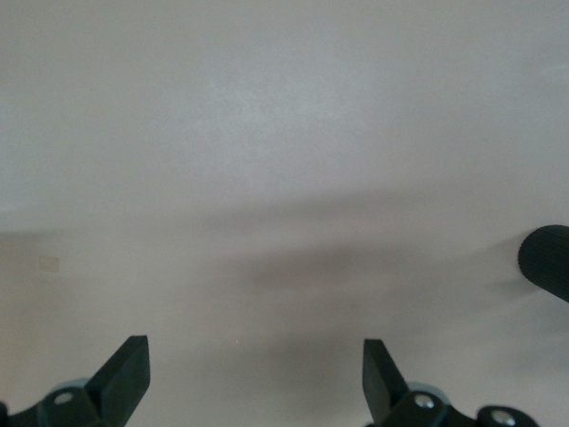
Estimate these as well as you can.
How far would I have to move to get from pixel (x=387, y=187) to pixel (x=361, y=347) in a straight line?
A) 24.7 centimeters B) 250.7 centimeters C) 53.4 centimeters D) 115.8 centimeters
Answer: A
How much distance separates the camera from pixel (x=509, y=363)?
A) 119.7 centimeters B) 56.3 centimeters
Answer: B
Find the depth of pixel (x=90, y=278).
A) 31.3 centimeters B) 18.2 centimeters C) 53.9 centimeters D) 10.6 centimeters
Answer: C
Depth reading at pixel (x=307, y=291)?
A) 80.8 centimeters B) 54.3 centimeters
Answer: B
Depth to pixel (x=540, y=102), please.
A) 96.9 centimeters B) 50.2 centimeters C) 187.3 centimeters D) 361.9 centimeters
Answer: B
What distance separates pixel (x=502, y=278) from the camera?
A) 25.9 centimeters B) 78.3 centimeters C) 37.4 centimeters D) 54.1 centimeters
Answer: D
